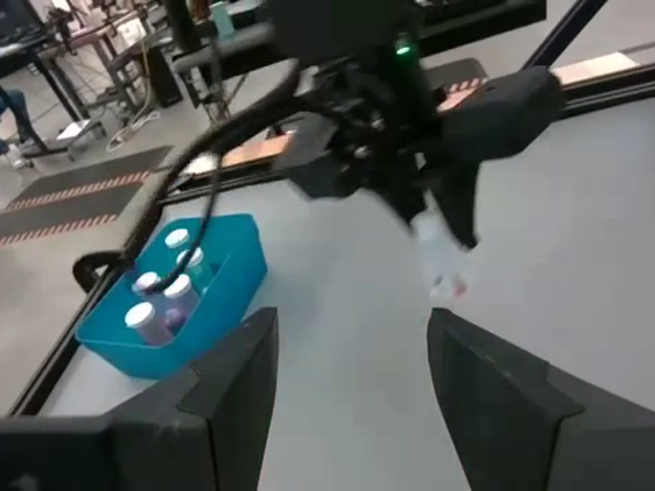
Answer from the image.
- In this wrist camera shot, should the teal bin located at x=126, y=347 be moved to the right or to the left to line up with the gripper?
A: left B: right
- B
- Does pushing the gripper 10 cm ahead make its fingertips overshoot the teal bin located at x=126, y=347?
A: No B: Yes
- A
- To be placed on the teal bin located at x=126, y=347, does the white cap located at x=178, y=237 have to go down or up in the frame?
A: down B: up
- A
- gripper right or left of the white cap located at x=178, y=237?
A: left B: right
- B
